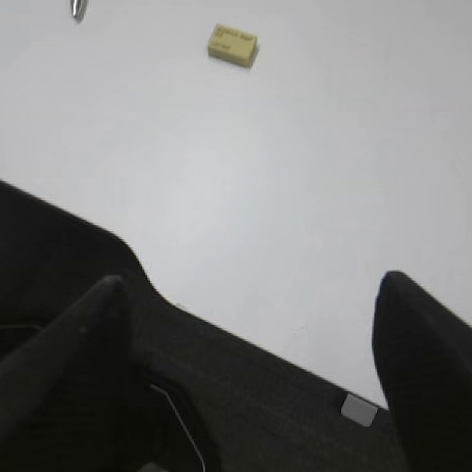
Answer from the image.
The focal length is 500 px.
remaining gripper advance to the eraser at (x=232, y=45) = 10.8 inches
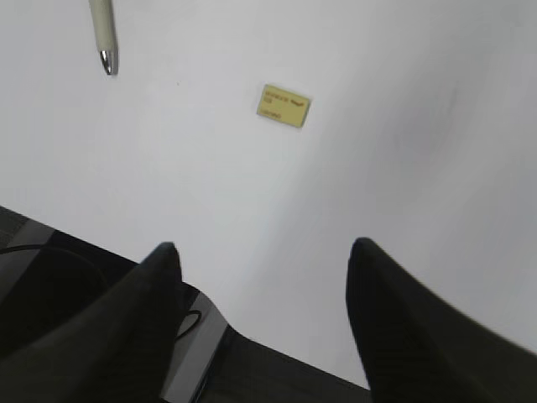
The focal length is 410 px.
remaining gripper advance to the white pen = 7.5 inches
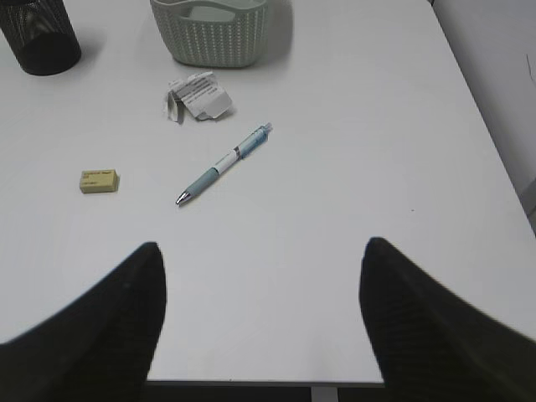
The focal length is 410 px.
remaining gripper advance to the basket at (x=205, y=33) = 16.4 inches
